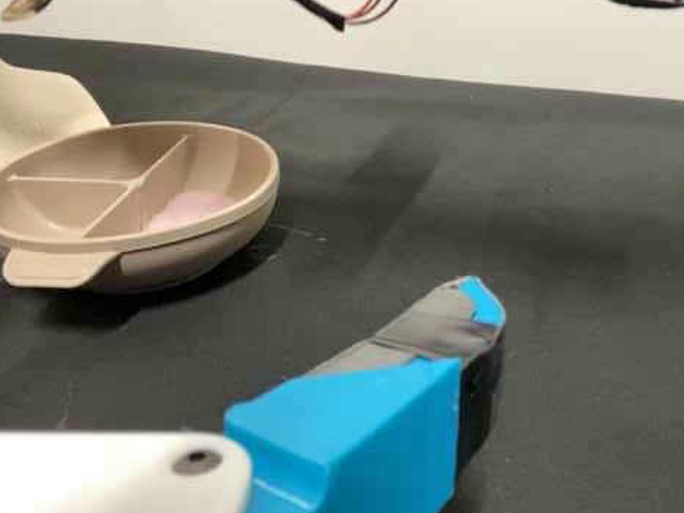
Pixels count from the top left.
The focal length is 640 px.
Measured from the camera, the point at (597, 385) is 11.0 inches away.
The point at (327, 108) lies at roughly 23.1 inches from the camera.
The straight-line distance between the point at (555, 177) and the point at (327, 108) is 9.1 inches.
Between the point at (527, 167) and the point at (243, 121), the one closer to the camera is the point at (527, 167).
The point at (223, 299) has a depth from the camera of 13.7 inches.
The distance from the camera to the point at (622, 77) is 23.3 inches.
